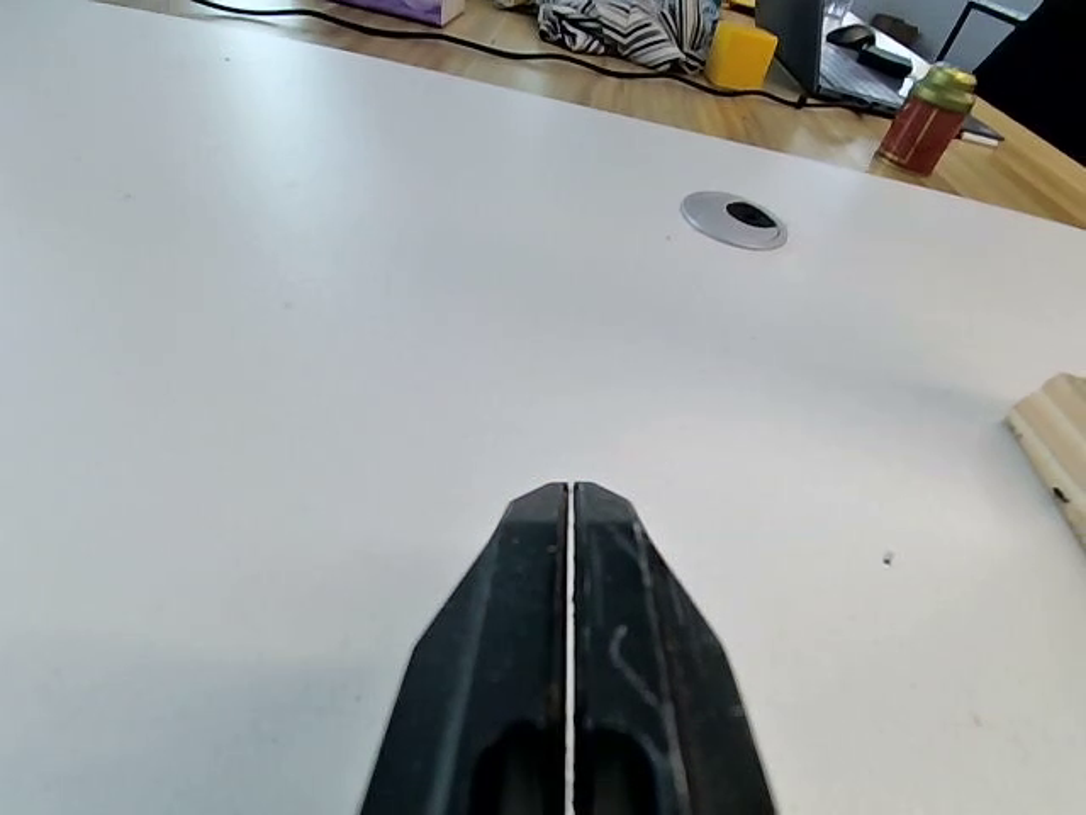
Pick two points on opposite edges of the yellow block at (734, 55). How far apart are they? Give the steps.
Physical span ≈ 6.1 cm
Opposite edges: (712, 49), (769, 65)
Span in pixels = √((769 - 712)² + (65 - 49)²) = 59 px
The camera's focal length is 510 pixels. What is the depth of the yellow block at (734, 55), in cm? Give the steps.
Distance from the camera = focal length × physical span / span in pixels = 510 × 6.1 / 59 = 52.7 cm
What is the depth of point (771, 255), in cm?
27.8
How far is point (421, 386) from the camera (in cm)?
17.0
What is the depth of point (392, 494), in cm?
14.2
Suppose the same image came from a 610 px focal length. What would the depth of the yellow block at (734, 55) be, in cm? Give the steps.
Distance from the camera = focal length × physical span / span in pixels = 610 × 6.1 / 59 = 63.1 cm
